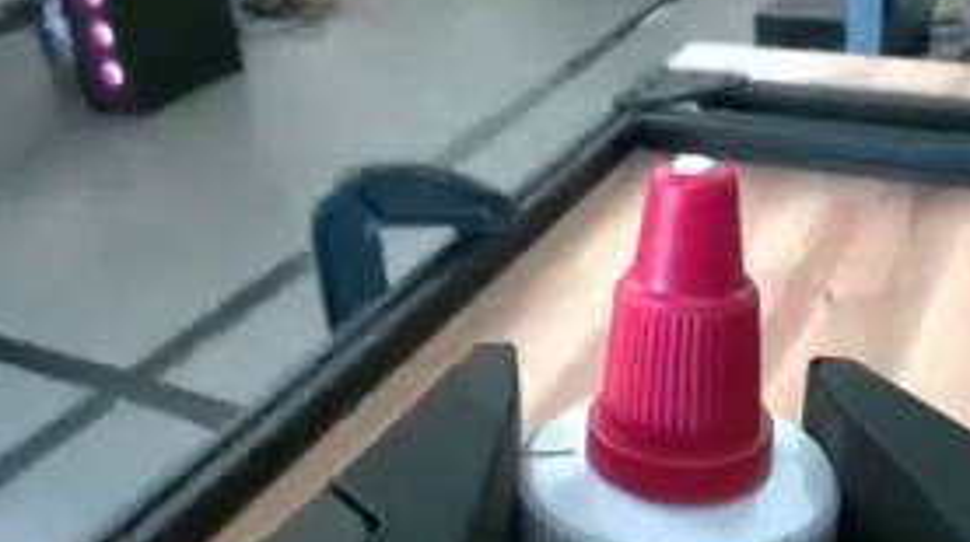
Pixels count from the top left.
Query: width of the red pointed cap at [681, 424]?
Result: 0.4 in.
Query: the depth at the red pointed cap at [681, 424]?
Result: 3.4 in.
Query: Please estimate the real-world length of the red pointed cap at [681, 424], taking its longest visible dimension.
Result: 1.0 in.
